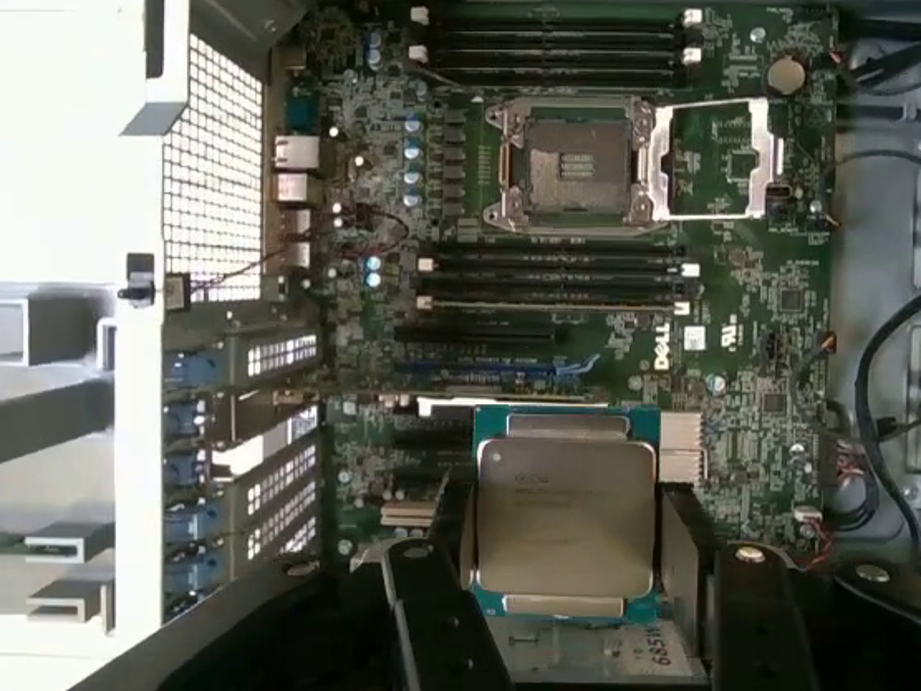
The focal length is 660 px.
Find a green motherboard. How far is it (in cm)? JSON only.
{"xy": [578, 222], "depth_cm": 36.7}
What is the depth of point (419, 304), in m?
0.35
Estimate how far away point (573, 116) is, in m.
0.37
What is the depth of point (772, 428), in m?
0.37
